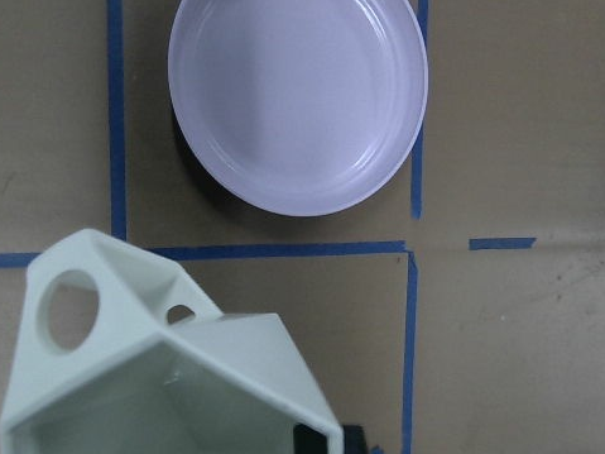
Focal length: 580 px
**Question:** distance camera the point at (238, 290)
I need it in centimetres. Just the number.
**Answer:** 44.3

**Question:** Which of the point at (89, 52) and the point at (373, 344) is at the greater distance from the camera?
**Answer:** point at (373, 344)

**Question:** The point at (153, 259) is how far from the camera, in centimetres? Just the number.
**Answer:** 21.2

**Question:** distance camera the point at (233, 9)
I need it in centimetres. Just the number.
**Answer:** 41.4

**Question:** how far is it the point at (233, 9) to the point at (153, 259)
I need it in centimetres. Just the number.
**Answer:** 26.2

**Question:** does the camera sit more than 30 cm from the point at (342, 358)
**Answer:** Yes

**Question:** Check: the point at (399, 84) nearer than 30 cm to camera?
**Answer:** No

**Question:** Not the pixel distance, the real one: how far is the point at (342, 358) from the point at (399, 84), in centimetres? Just the number.
**Answer:** 22.6

